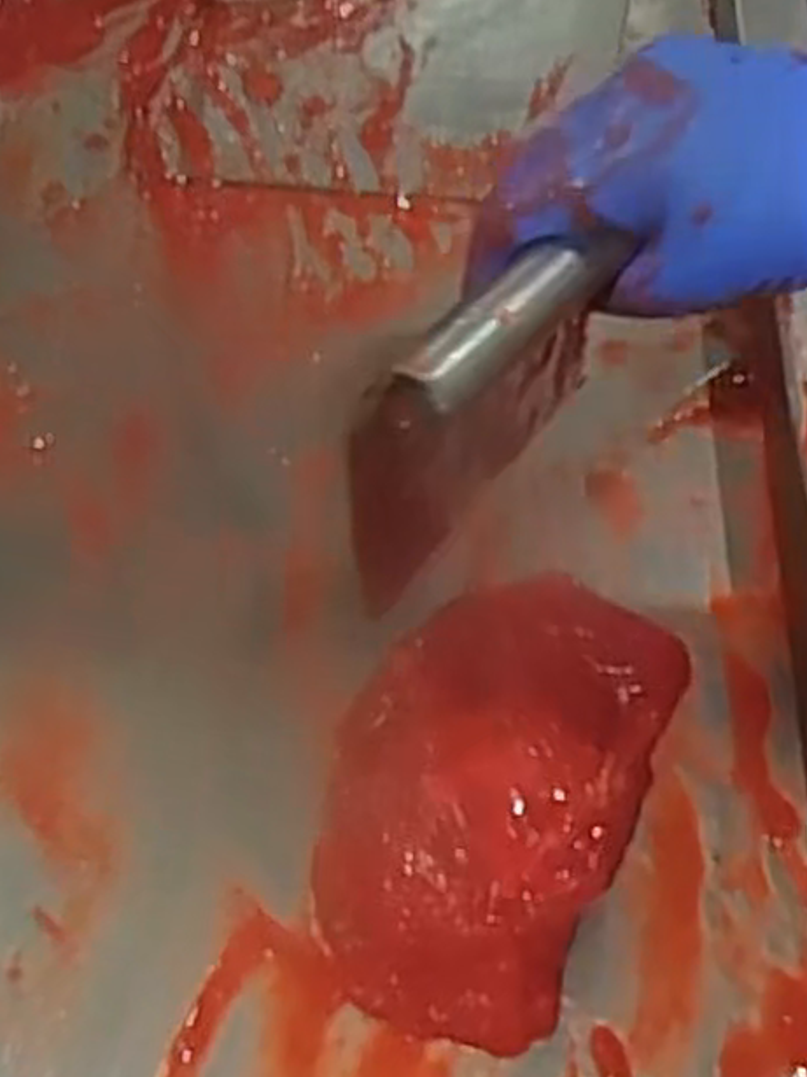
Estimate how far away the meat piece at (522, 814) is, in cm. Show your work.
Endpoints: (571, 580), (388, 1022)
True size ≈ 18.0 cm
Size in the image = √((571 − 388)² + (1022 − 580)²) = 478 px
Focal length ≈ 1320 px
Distance = focal length × true size / size in the image = 1320 × 18.0 / 478 = 49.7 cm
